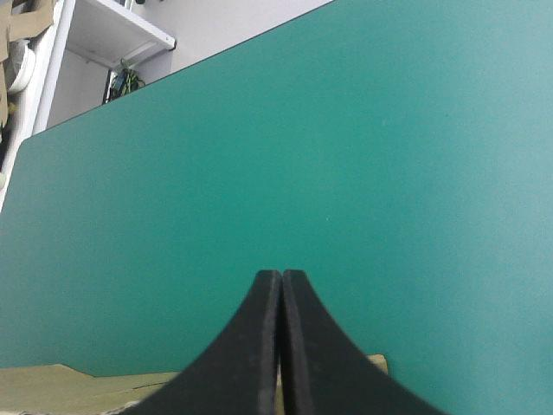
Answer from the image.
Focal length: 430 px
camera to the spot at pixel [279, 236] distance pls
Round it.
Roughly 38 cm.
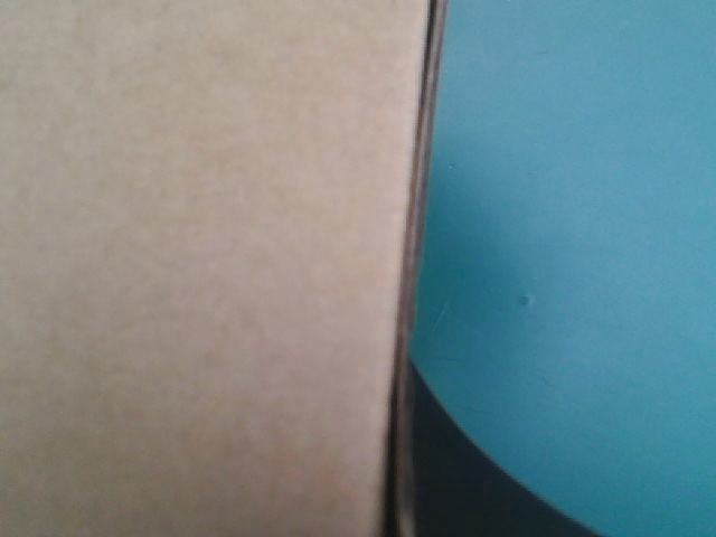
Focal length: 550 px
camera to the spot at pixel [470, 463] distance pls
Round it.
Roughly 8 cm.
